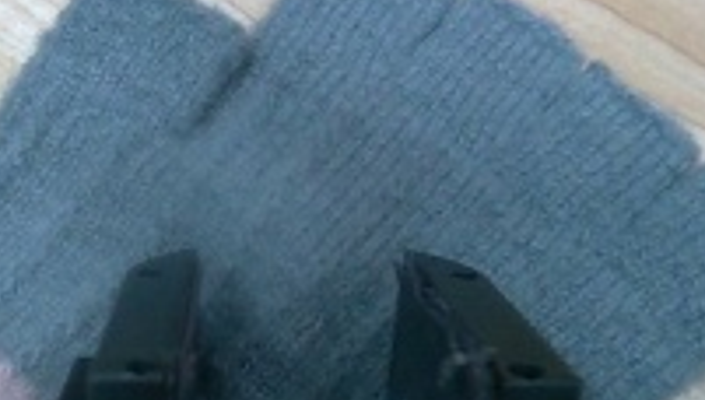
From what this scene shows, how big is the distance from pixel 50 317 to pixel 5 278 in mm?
11

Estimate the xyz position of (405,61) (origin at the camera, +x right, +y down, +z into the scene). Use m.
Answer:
(0.007, -0.020, 0.117)

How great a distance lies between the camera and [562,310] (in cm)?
10.3

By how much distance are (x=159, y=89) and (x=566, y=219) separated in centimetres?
6.0

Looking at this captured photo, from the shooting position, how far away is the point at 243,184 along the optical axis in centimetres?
10.4

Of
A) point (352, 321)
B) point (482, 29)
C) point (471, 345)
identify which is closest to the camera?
point (471, 345)

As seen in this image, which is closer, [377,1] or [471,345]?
[471,345]

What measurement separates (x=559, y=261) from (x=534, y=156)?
1.5 cm

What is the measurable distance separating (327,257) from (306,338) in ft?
0.036

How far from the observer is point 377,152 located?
0.352 feet

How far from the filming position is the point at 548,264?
0.344 ft

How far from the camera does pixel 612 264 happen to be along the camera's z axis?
0.349ft

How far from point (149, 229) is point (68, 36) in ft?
0.163

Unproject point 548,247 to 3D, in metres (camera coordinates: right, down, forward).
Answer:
(0.025, 0.007, 0.106)

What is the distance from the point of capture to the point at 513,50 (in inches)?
4.73

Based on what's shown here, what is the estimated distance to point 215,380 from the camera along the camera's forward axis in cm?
9.3

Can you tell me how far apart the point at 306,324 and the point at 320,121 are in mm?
29

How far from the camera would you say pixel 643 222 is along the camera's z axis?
110mm

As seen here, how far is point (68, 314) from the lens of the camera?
3.90 inches

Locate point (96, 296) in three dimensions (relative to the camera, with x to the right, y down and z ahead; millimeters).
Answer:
(-35, 13, 100)

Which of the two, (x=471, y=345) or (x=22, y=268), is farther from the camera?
(x=22, y=268)

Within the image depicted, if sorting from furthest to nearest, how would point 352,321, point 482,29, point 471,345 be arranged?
point 482,29 > point 352,321 > point 471,345
